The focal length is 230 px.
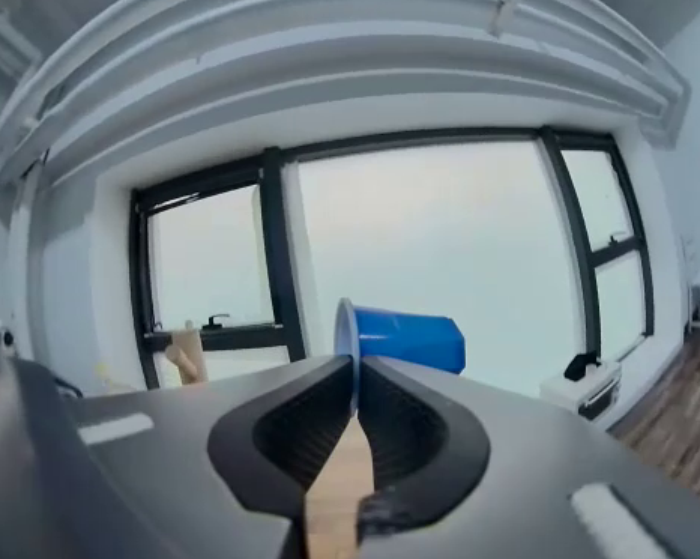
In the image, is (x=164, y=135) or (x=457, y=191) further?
(x=457, y=191)

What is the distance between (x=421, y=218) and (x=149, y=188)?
1583 mm

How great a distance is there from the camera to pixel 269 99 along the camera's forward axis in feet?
2.383

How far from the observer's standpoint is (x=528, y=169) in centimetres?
104.9

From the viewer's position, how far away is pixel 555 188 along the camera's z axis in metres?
1.029

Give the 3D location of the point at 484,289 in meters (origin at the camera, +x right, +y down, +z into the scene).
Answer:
(0.688, 0.066, 1.069)

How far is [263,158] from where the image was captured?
3.232ft

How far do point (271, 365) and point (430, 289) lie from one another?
86.1cm

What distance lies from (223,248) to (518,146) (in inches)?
72.25

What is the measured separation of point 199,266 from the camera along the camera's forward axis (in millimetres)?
1101

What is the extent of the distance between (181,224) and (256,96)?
0.805 metres

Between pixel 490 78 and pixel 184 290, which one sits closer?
pixel 490 78

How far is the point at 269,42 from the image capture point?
0.554 m

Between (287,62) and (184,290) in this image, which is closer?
(287,62)

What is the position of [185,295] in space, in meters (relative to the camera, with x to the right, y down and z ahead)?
(-0.905, 0.111, 1.112)

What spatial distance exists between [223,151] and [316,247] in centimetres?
67.0

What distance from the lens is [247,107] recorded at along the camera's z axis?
72.6cm

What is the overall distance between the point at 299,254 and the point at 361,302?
1.227 ft

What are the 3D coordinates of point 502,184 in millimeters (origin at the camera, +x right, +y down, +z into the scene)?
(868, -517, 1056)

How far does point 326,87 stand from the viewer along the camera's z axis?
724 millimetres

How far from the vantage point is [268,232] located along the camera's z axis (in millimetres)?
997
